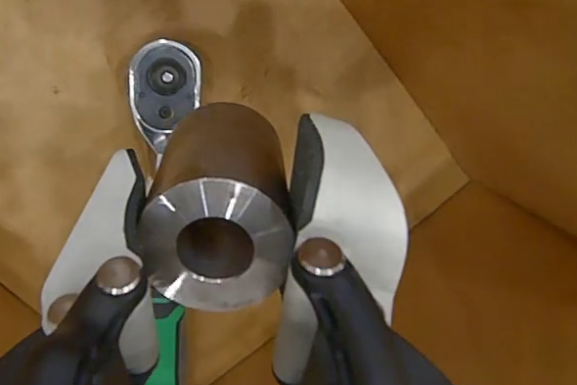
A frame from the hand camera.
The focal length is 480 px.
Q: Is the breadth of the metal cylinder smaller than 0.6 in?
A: No
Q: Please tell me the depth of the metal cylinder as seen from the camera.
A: 4.2 in from the camera.
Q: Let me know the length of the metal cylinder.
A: Looks like 2.1 in.
